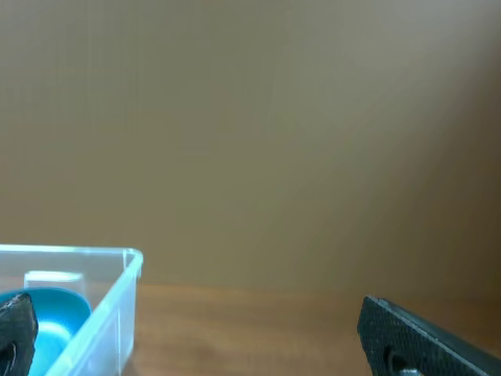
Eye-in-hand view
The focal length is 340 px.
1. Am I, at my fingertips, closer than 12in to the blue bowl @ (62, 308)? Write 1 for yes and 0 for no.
0
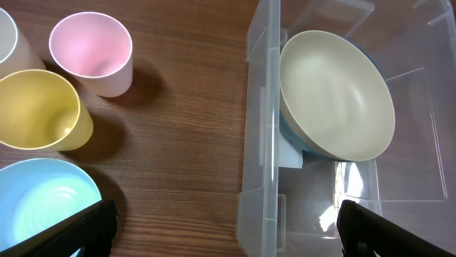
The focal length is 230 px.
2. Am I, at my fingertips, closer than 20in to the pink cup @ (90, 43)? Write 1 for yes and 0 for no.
1
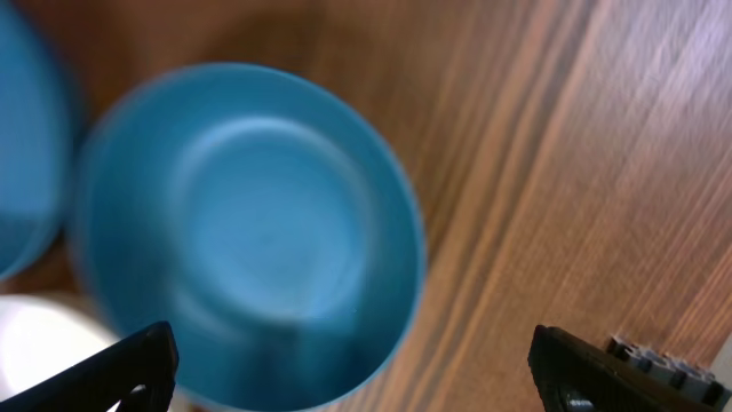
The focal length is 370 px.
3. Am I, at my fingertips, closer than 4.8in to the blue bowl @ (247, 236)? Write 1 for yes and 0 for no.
0
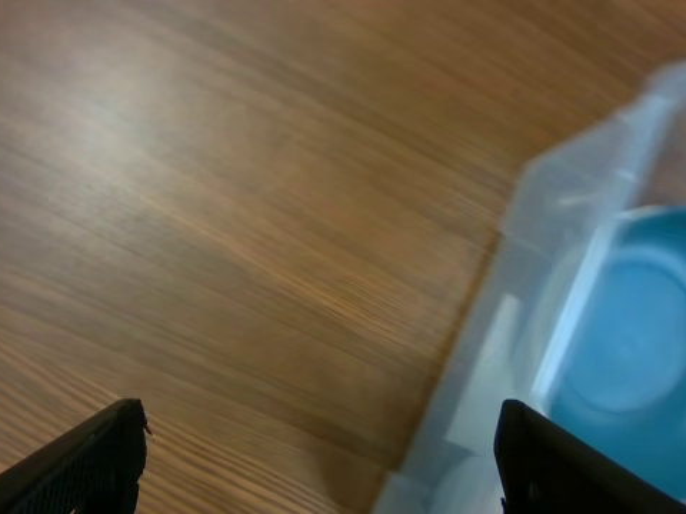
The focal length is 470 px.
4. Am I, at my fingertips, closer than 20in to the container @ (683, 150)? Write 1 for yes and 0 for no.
1
